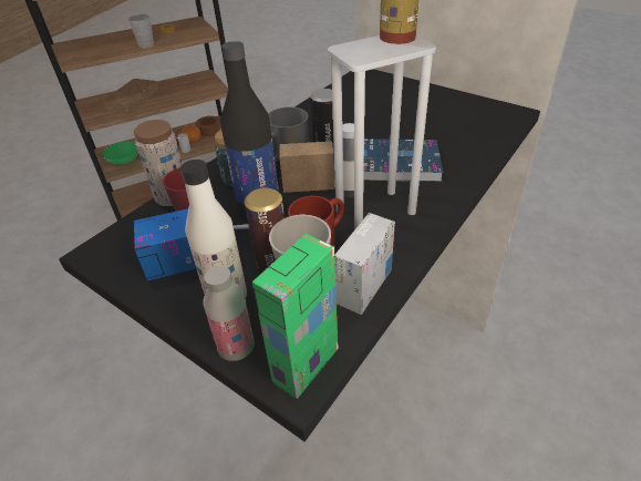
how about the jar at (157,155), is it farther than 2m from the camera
no
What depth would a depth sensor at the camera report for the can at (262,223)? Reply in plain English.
Roughly 0.669m from the viewpoint.
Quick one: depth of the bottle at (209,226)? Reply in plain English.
It's 0.598m away.
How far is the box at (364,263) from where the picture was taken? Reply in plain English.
The box at (364,263) sits about 0.618m away.
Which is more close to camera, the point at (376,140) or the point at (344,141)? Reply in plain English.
The point at (344,141) is closest.
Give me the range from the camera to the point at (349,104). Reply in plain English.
Estimated at 1.144m.
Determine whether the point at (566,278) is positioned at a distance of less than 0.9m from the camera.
no
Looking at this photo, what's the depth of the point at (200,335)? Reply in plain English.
Roughly 0.671m from the viewpoint.
